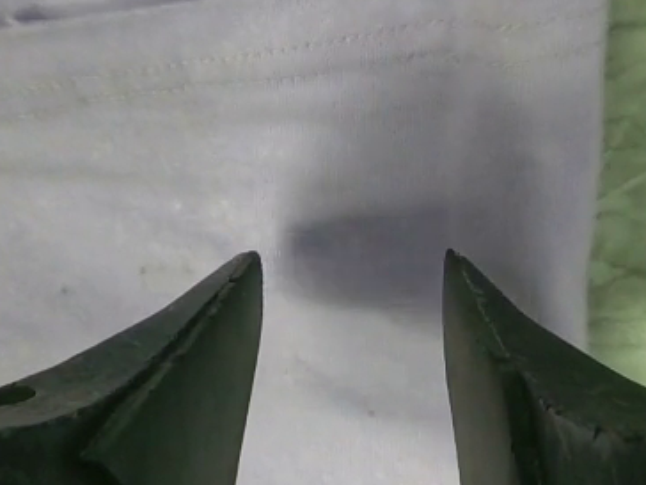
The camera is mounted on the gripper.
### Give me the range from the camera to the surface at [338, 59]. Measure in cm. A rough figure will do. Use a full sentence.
The camera is separated from the surface at [338, 59] by 14 centimetres.

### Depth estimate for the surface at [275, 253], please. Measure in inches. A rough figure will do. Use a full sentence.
Looking through the camera, the surface at [275, 253] is about 7 inches away.

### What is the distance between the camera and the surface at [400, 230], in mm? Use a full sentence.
The distance between the lens and the surface at [400, 230] is 158 millimetres.

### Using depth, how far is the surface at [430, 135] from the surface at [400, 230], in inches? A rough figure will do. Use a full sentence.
The real-world distance between the surface at [430, 135] and the surface at [400, 230] is approximately 1 inch.

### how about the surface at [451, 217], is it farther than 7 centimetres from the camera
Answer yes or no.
yes

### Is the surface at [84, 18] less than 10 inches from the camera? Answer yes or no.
yes

